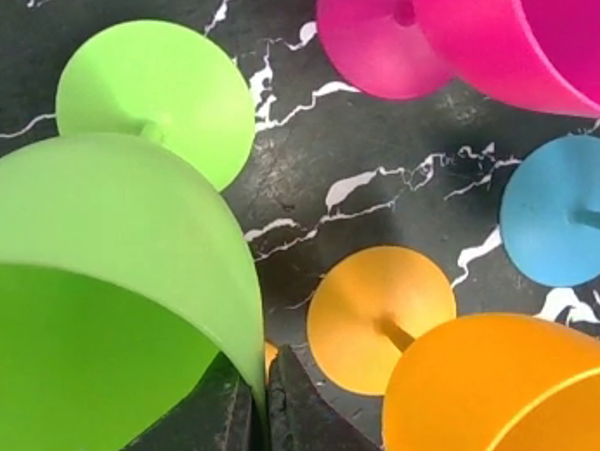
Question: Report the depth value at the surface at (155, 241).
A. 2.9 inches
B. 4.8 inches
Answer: B

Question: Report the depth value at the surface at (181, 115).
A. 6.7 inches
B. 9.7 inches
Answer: B

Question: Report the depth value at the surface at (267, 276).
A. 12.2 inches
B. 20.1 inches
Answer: A

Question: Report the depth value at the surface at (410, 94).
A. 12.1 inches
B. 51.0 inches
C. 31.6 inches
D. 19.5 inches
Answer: A

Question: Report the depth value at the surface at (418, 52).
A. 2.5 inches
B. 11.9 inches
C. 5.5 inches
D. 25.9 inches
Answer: B

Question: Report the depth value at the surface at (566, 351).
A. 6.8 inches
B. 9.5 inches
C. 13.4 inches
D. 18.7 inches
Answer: A

